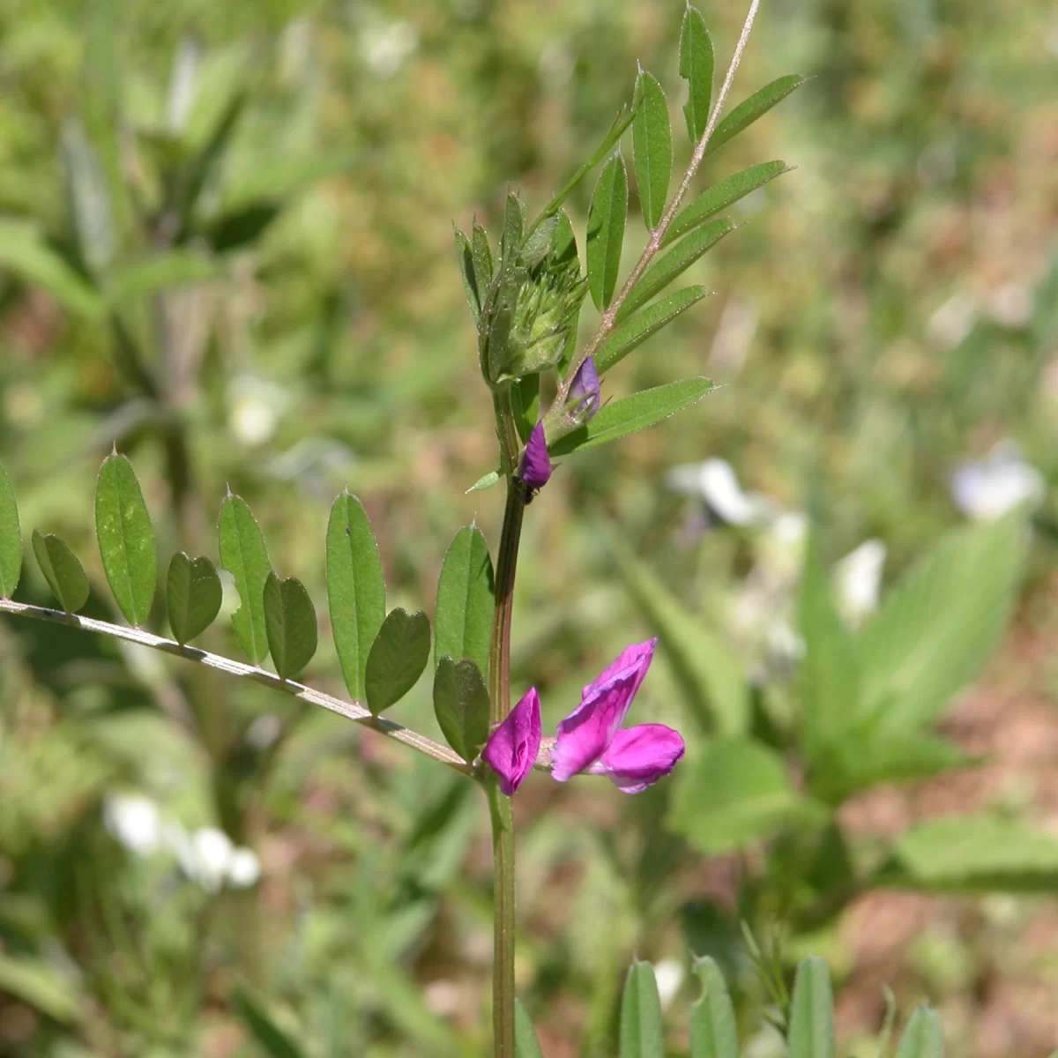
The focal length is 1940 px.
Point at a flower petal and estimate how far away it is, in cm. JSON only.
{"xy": [599, 712], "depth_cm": 18.5}
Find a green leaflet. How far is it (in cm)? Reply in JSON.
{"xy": [353, 587], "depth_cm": 21.1}
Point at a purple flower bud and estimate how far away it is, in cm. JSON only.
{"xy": [515, 742], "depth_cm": 18.6}
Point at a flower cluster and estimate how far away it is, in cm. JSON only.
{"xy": [589, 732], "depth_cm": 18.5}
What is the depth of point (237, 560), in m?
0.210
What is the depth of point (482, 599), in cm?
20.7
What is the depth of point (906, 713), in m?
0.315
